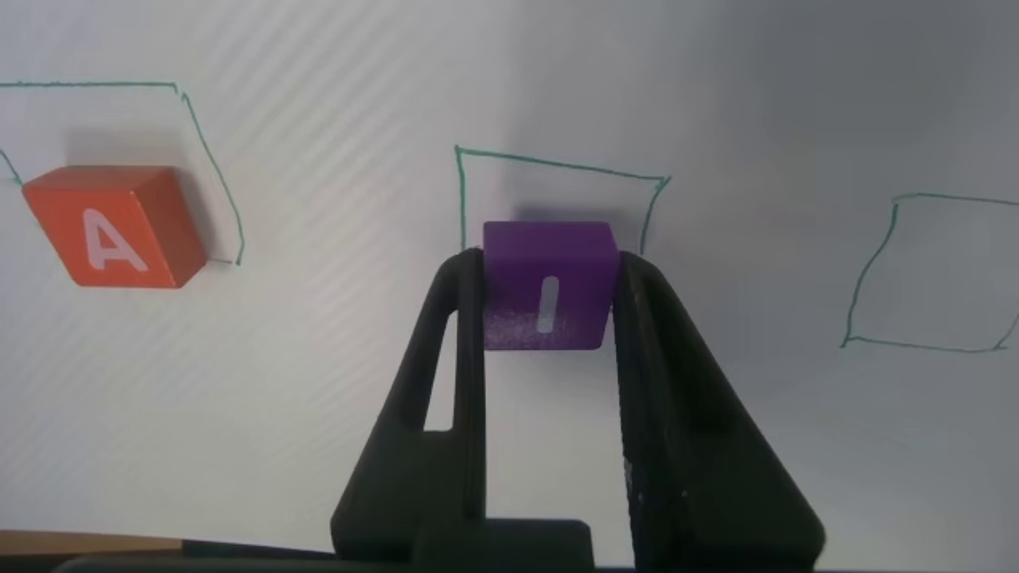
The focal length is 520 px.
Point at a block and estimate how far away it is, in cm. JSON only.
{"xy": [112, 209], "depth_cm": 12.6}
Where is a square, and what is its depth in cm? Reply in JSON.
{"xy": [935, 295], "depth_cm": 14.4}
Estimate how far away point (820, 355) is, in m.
0.16
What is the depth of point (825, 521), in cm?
20.7
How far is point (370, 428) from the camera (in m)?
0.19
